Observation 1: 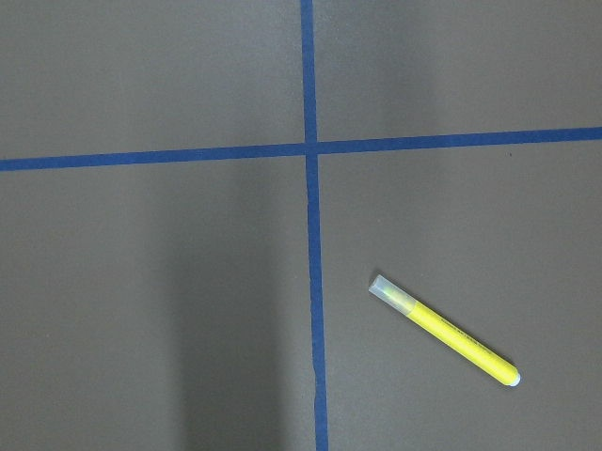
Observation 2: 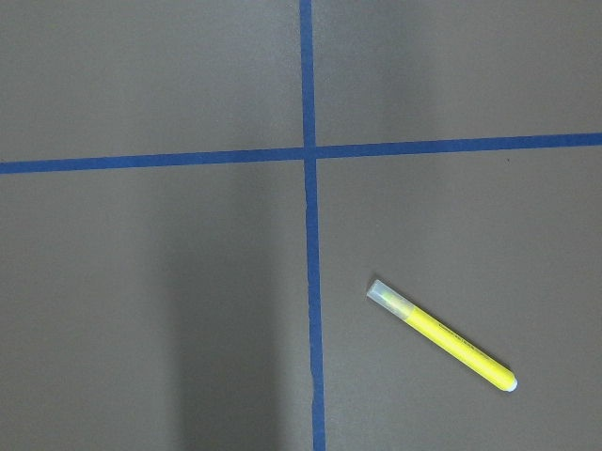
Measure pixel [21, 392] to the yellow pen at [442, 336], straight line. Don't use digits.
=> Thirty-six centimetres
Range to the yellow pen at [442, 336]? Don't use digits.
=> Thirty-four centimetres
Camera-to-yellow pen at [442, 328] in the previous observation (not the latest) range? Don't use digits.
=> Thirty-four centimetres
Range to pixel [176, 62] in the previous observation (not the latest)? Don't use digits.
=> Thirty-seven centimetres
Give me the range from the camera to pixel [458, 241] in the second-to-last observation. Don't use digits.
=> Thirty-five centimetres
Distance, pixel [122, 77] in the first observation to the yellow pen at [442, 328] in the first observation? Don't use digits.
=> Thirty-four centimetres
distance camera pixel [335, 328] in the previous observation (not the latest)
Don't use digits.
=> Thirty-six centimetres
